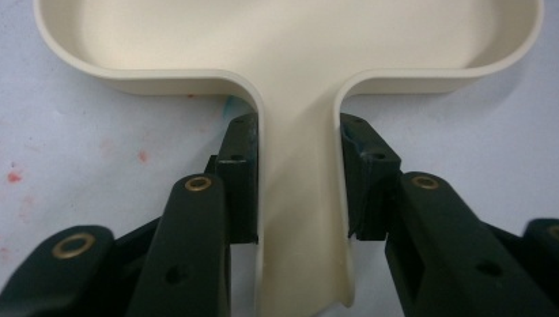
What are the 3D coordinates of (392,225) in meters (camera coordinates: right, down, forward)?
(0.028, 0.017, 0.073)

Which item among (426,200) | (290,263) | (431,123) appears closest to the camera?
(426,200)

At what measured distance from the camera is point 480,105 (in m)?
0.116

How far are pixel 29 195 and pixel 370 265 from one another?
121mm

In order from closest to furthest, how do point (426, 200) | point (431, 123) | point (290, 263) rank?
1. point (426, 200)
2. point (290, 263)
3. point (431, 123)

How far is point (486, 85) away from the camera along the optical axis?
11.8 centimetres

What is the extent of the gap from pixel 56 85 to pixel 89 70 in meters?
0.041

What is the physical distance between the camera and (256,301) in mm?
85

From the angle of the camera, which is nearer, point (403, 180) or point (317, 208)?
point (403, 180)

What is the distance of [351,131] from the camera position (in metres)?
0.085

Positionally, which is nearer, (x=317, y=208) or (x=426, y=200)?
(x=426, y=200)

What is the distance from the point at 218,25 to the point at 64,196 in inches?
3.29

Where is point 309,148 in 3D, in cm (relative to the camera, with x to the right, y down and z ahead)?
(1.0, -0.3, 10.2)

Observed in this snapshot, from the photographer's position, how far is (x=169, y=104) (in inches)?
4.42

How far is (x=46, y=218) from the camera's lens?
0.103 meters

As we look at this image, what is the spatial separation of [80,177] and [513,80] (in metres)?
0.172

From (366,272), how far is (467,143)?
0.209 feet

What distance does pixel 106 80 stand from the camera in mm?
88

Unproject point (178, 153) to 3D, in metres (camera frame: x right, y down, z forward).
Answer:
(-0.037, -0.002, 0.108)

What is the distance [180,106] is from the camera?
0.368 feet

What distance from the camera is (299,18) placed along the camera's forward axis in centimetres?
11.3

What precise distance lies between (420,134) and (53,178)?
137 mm

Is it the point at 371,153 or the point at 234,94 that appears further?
the point at 234,94
